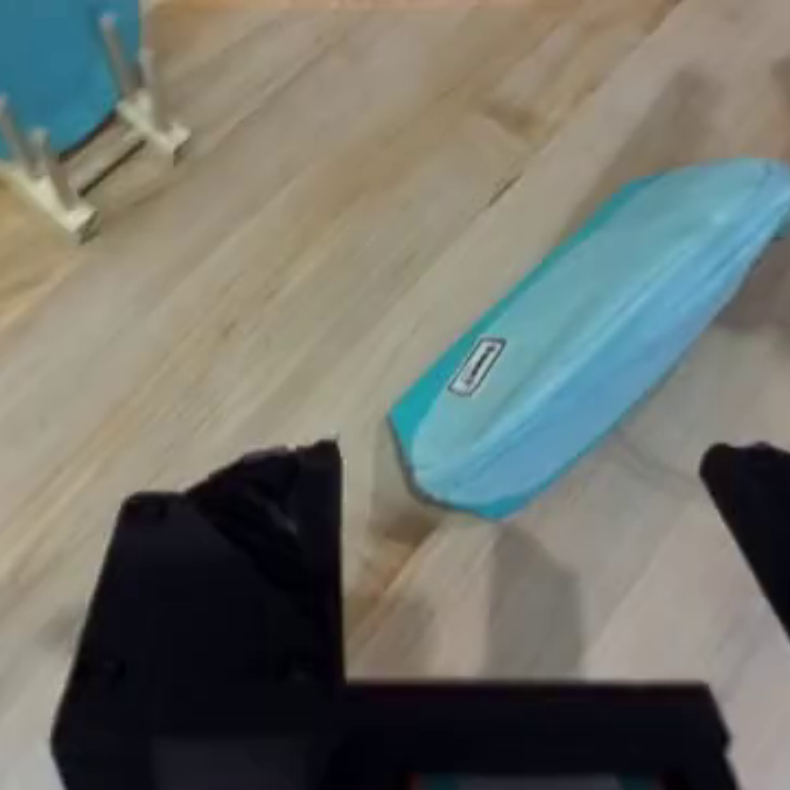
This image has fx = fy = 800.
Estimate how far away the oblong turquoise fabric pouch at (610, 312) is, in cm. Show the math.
Physical span ≈ 24.1 cm
Endpoints: (392, 517), (771, 161)
Span in the image = √((771 - 392)² + (517 - 161)²) = 520 px
Depth = focal length · physical span / span in the image = 800 · 24.1 / 520 = 37.1 cm
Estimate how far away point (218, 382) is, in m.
0.41
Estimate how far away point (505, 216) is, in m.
0.45
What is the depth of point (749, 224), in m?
0.35
